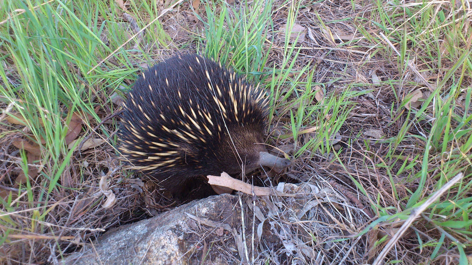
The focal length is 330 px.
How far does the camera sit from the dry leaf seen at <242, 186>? Around 23.7 inches.
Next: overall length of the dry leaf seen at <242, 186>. Around 6.4 inches.
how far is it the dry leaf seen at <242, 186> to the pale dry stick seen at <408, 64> Around 16.8 inches.
